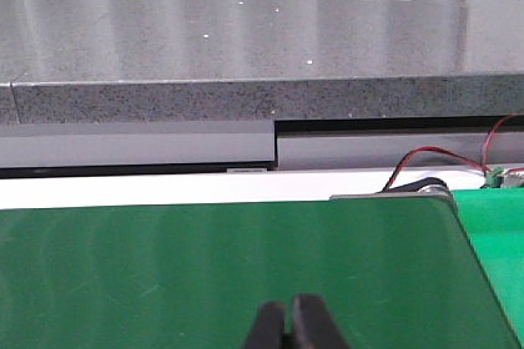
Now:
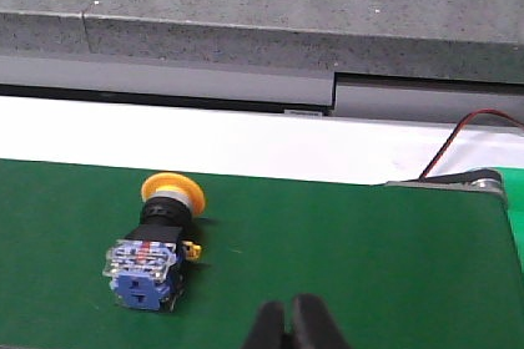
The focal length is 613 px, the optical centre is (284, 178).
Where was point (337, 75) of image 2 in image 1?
[277, 126]
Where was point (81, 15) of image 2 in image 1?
[10, 84]
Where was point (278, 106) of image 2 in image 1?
[220, 166]
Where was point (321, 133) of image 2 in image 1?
[265, 185]
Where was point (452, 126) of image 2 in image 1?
[396, 165]
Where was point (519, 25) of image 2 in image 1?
[446, 63]
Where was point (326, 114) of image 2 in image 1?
[270, 169]
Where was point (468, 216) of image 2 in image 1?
[417, 218]
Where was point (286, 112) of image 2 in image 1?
[229, 171]
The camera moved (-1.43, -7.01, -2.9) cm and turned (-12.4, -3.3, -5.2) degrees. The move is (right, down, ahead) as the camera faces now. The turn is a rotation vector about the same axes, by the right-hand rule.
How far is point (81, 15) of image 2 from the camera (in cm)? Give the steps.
In image 1: (10, 84)
Lens distortion: small
With the camera's turn undone = (10, 84) rotated by (12.4, 3.3, 5.2) degrees = (52, -79)
Disparity in y = -79 − 15 = -94 px
Pixels from centre = -79 − 178 = -257 px
Depth = (focal length × move down − pixels from centre × move ahead) ÷ disparity = (613 × (-7.01) − (-257) × (-2.9)) ÷ (-94) = (-4297.13 − 745.3) ÷ (-94) = -5042.43 ÷ (-94) = 53.6 cm
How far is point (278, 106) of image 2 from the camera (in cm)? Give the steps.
In image 1: (220, 166)
Lens distortion: small
With the camera's turn undone = (220, 166) rotated by (12.4, 3.3, 5.2) degrees = (262, 27)
Disparity in y = 27 − 106 = -79 px
Pixels from centre = 27 − 178 = -151 px
Depth = (focal length × move down − pixels from centre × move ahead) ÷ disparity = (613 × (-7.01) − (-151) × (-2.9)) ÷ (-79) = (-4297.13 − 437.9) ÷ (-79) = -4735.03 ÷ (-79) = 59.9 cm
